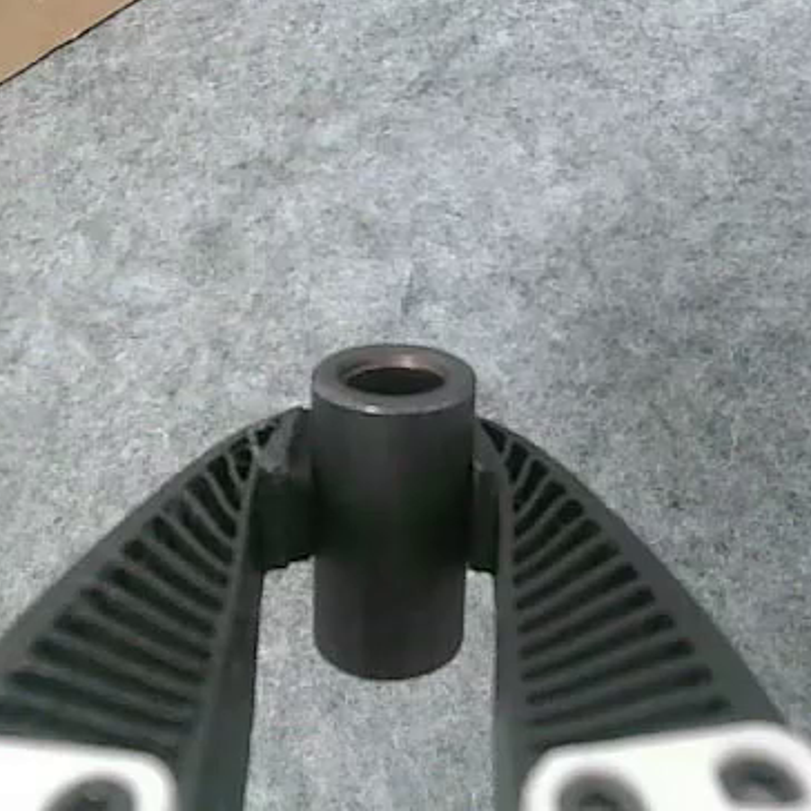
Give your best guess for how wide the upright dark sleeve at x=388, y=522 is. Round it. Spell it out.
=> two centimetres
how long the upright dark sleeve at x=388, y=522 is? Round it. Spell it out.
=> four centimetres
